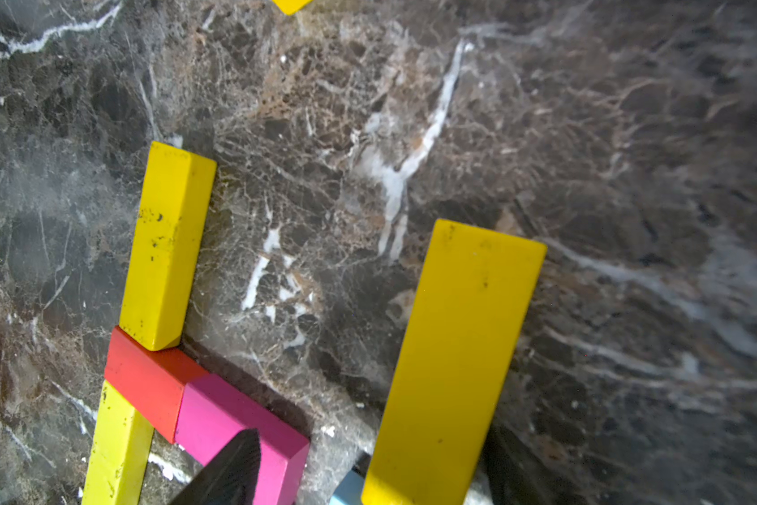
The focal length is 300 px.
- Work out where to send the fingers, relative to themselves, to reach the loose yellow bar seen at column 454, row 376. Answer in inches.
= right by 1.0, up by 0.9, forward by 0.1
